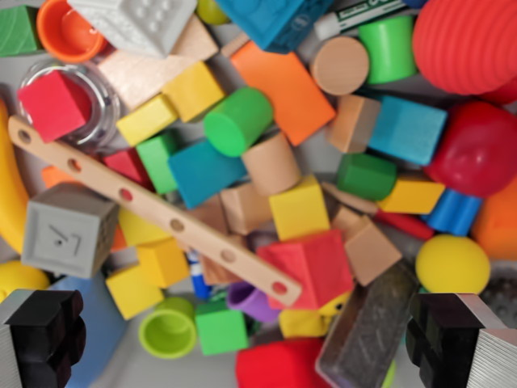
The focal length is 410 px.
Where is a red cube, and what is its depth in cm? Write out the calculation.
Pixel: (58, 105)
Edge pixels: (42, 76), (72, 131)
Apparent size = sqrt((72 - 42)**2 + (131 - 76)**2) = 63 px
Actual size ~ 4.7 cm
Distance from the camera = focal length * actual size / apparent size = 410 * 4.7 / 63 = 30.6 cm
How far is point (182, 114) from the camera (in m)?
0.34
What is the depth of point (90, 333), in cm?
36.7
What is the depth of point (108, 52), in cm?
34.9
